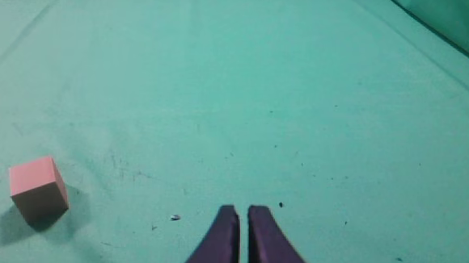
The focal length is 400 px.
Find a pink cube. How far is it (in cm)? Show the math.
Pixel: (38, 191)
Edge pixels: (28, 162), (45, 216)
Apparent size = sqrt((45 - 28)^2 + (216 - 162)^2) = 57 px
Physical size ≈ 4.2 cm
Distance = focal length * physical size / apparent size = 400 * 4.2 / 57 = 29.5 cm
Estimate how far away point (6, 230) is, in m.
0.29
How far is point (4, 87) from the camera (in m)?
0.45
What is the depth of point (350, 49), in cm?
46.7
